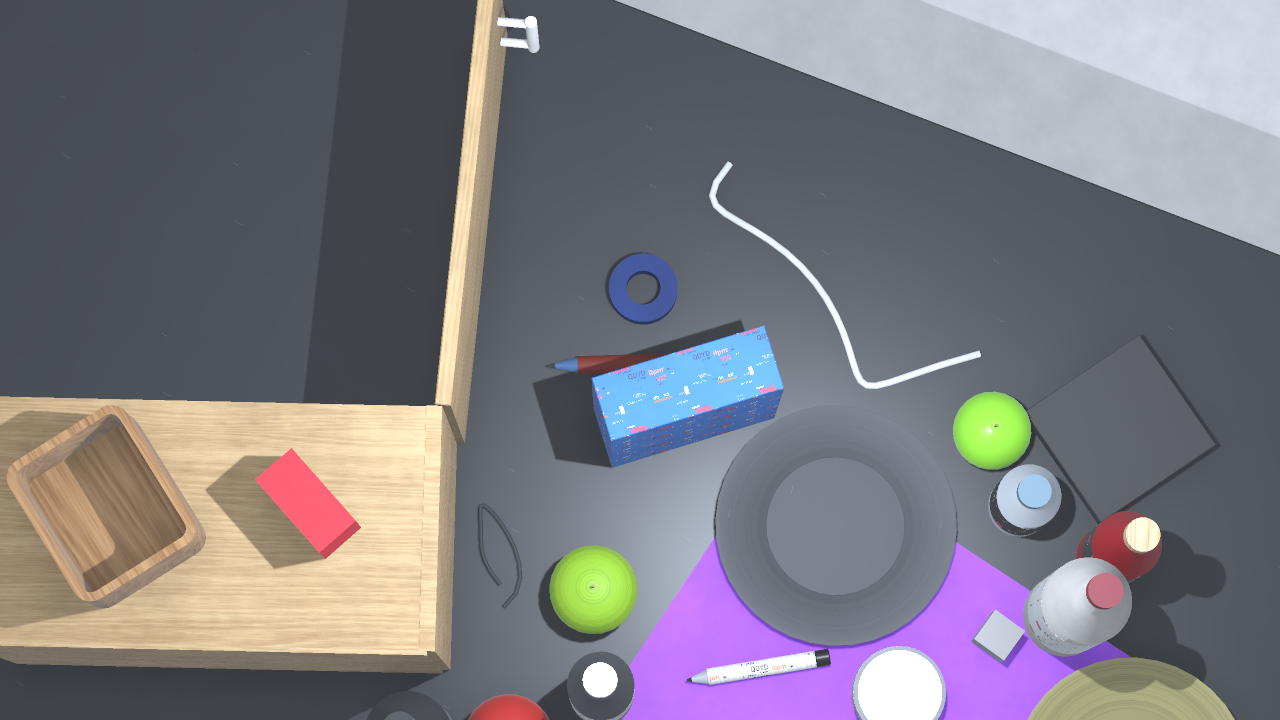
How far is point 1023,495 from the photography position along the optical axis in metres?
3.297

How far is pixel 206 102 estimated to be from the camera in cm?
348.2

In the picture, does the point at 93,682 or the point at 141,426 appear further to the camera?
the point at 93,682

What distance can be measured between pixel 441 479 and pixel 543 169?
0.420m

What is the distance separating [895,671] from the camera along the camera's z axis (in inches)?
132.84

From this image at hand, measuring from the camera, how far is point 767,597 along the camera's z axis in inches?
134.07

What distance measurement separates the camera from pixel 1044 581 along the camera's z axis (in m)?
3.306

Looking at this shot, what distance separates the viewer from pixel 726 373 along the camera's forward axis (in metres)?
3.231

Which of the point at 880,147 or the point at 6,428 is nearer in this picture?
the point at 6,428

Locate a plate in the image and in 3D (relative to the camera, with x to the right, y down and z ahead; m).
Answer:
(836,525), at (0.183, 0.154, 3.424)

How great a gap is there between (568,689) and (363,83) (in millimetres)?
628

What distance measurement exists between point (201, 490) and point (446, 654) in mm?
311

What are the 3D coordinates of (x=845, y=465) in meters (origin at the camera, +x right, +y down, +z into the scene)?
(0.191, 0.098, 3.432)

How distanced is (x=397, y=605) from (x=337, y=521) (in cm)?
10.2

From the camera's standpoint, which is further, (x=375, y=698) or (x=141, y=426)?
(x=375, y=698)

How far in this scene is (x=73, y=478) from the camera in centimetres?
314.5

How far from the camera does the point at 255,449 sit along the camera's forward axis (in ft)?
10.342

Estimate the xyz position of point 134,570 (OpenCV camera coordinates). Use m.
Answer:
(-0.420, 0.175, 3.057)
